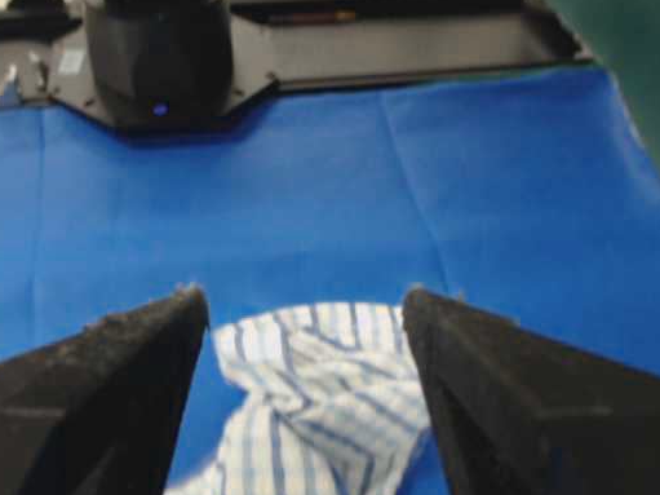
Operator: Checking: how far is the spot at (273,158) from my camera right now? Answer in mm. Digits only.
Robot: 576
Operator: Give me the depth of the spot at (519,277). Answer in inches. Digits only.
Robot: 20.1
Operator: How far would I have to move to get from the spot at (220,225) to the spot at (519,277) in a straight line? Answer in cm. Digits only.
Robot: 18.7
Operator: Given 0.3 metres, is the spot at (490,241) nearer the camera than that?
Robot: No
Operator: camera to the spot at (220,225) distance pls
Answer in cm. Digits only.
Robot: 52.8
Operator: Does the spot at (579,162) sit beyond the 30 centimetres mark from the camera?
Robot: Yes
